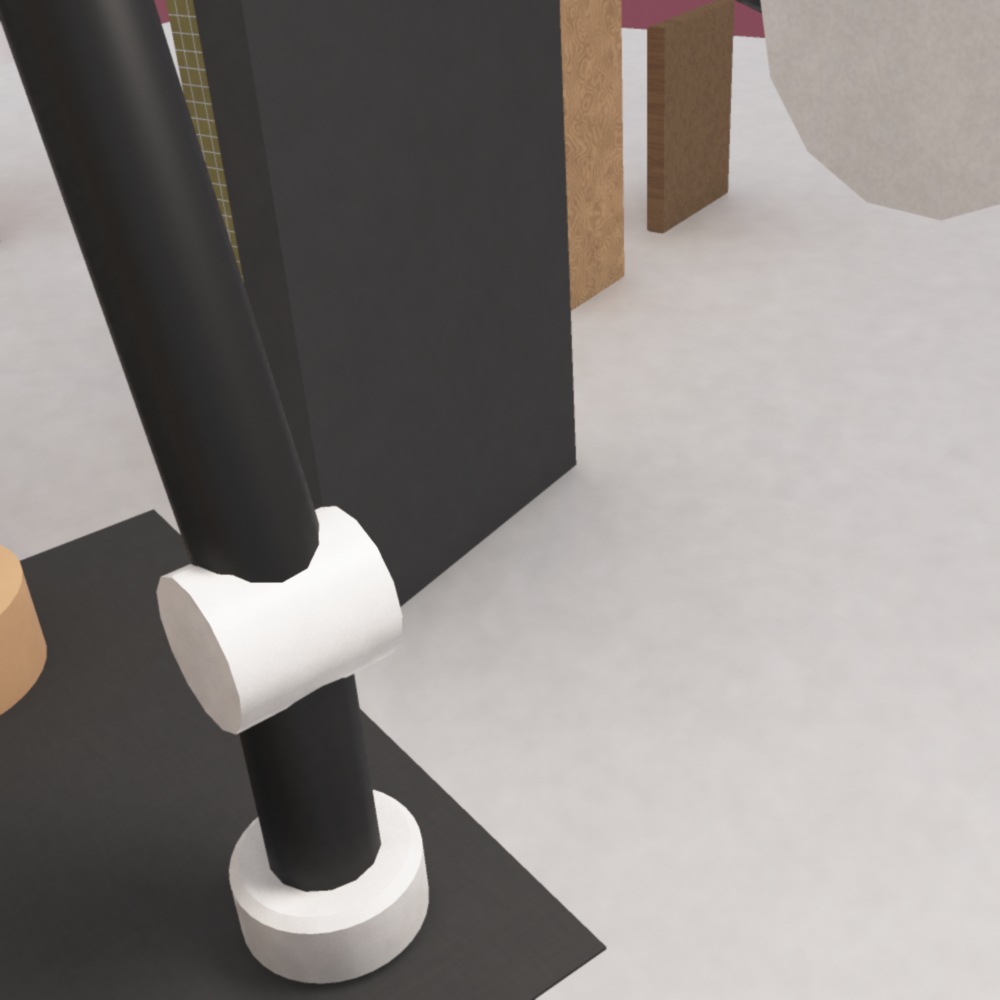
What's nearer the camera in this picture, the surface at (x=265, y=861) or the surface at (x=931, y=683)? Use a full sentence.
Between the surface at (x=265, y=861) and the surface at (x=931, y=683), the one that comes first in depth is the surface at (x=265, y=861).
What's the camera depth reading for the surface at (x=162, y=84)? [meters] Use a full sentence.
The surface at (x=162, y=84) has a depth from the camera of 0.35 metres.
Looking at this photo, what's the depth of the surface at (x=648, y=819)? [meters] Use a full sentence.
In camera coordinates, the surface at (x=648, y=819) has a depth of 1.37 metres.
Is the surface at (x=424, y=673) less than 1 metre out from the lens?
no
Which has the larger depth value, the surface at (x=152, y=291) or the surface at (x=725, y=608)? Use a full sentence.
Depth comparison of the surface at (x=152, y=291) and the surface at (x=725, y=608): the farther is the surface at (x=725, y=608).
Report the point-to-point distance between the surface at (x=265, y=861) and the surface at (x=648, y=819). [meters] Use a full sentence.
The distance of the surface at (x=265, y=861) from the surface at (x=648, y=819) is about 0.97 metres.
